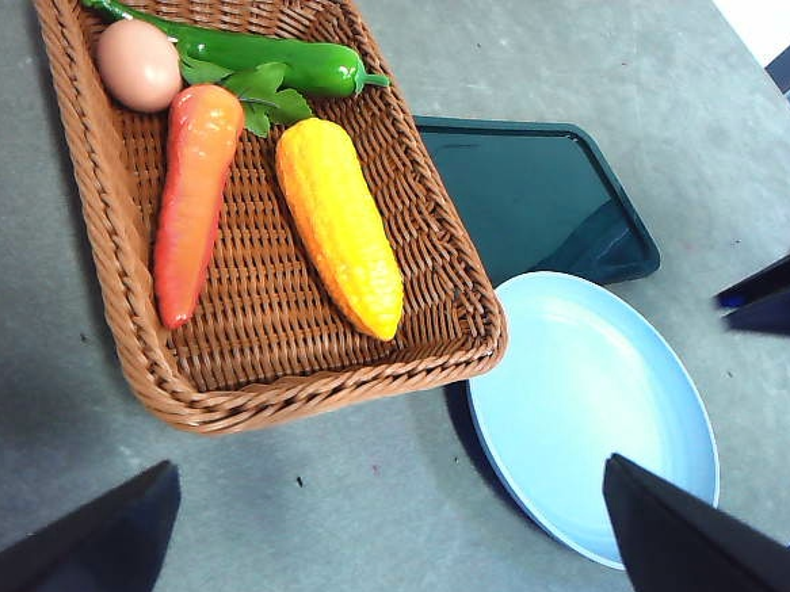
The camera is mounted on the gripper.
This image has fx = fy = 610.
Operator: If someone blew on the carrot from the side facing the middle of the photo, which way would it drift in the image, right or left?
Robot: left
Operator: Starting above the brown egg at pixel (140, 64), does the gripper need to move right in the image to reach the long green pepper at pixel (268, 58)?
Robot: yes
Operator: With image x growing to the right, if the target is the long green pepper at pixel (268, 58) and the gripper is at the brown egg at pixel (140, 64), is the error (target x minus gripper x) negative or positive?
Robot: positive
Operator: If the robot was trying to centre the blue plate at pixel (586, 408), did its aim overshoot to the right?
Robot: no
